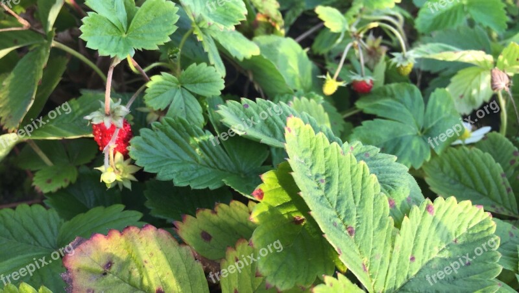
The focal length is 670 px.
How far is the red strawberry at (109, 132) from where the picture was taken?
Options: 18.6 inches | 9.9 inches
9.9 inches

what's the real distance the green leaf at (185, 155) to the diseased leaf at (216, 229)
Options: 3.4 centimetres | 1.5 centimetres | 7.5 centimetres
3.4 centimetres

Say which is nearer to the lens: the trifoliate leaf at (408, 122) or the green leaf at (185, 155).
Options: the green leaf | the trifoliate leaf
the green leaf

